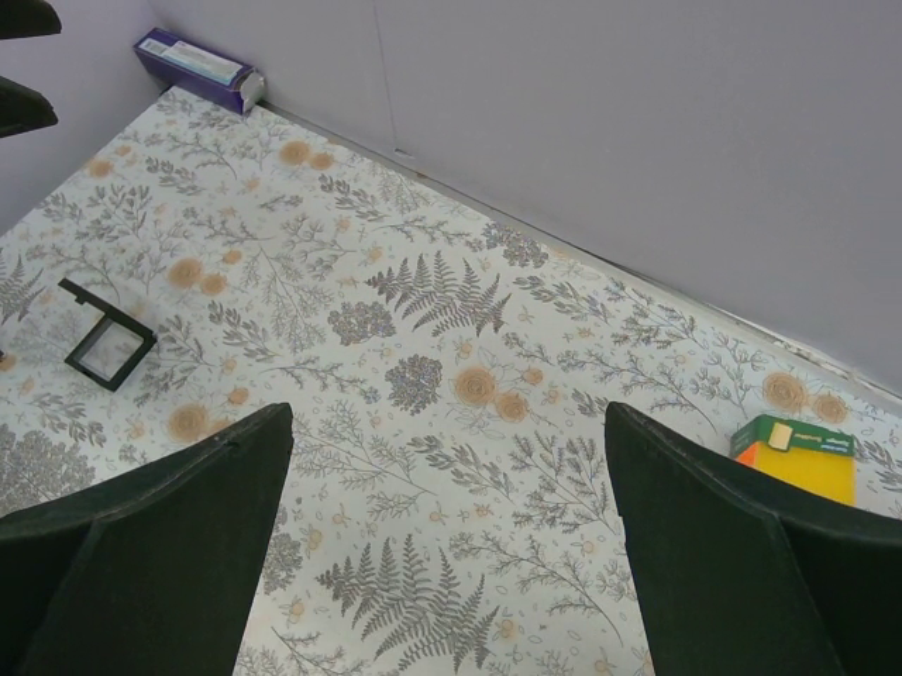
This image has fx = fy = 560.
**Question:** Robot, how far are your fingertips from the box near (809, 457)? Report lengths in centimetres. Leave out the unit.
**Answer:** 40

